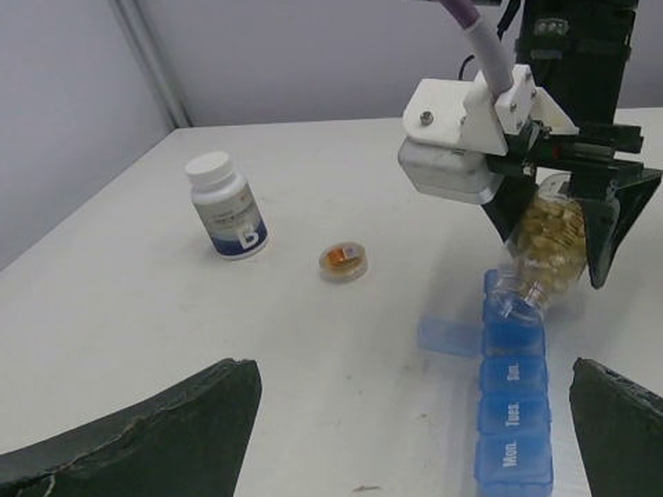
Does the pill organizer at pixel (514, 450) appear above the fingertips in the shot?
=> Nope.
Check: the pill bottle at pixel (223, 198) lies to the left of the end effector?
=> Yep.
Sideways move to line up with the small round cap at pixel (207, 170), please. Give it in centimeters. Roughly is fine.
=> 17cm to the left.
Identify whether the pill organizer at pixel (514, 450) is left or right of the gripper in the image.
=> Right.
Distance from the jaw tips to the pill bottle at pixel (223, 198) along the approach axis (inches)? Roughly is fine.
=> 11in.
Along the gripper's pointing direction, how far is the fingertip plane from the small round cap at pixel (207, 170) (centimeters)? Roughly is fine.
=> 29cm.
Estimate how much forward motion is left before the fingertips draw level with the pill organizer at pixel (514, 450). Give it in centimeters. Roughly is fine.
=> 4cm.
